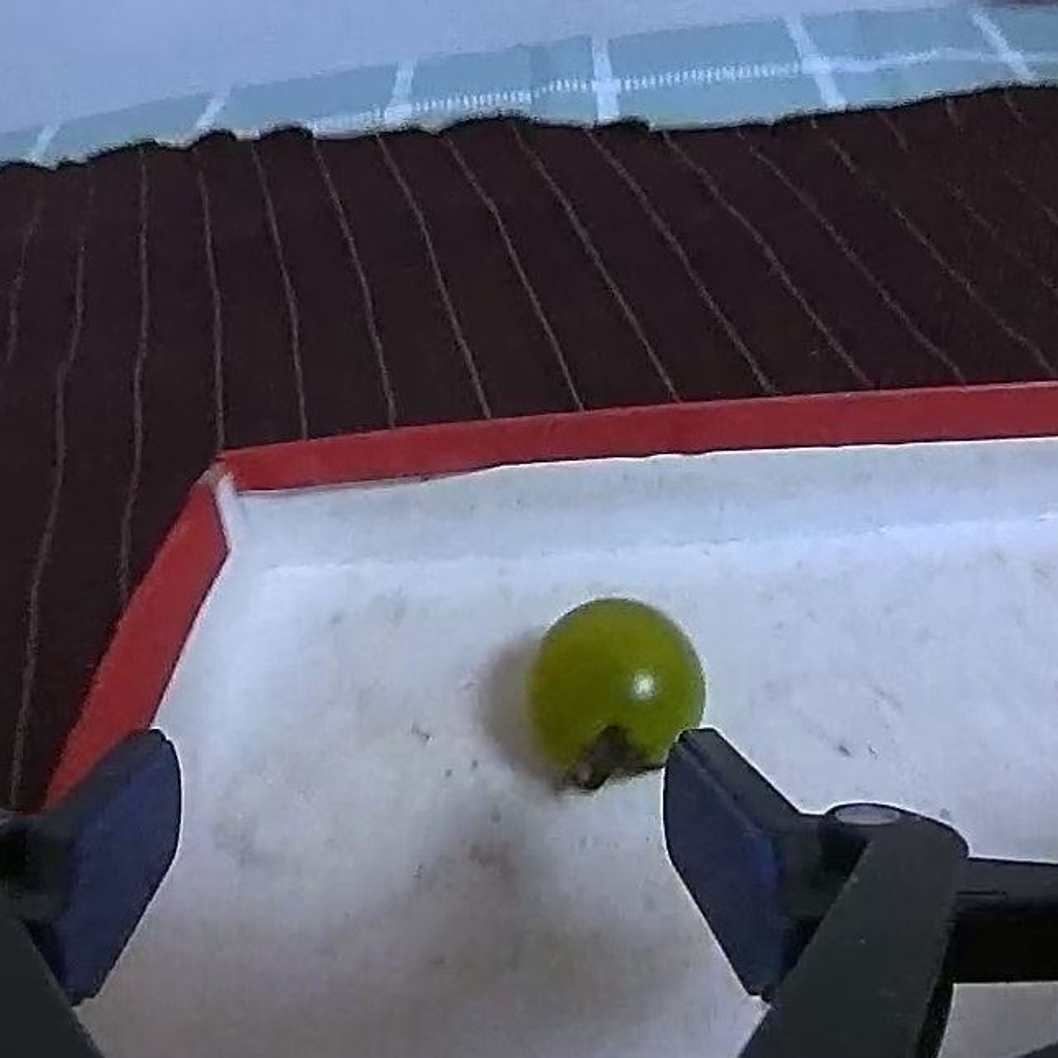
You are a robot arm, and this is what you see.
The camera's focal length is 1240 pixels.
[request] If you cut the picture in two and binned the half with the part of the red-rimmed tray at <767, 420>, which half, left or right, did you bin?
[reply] right
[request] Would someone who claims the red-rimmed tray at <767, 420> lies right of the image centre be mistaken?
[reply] no
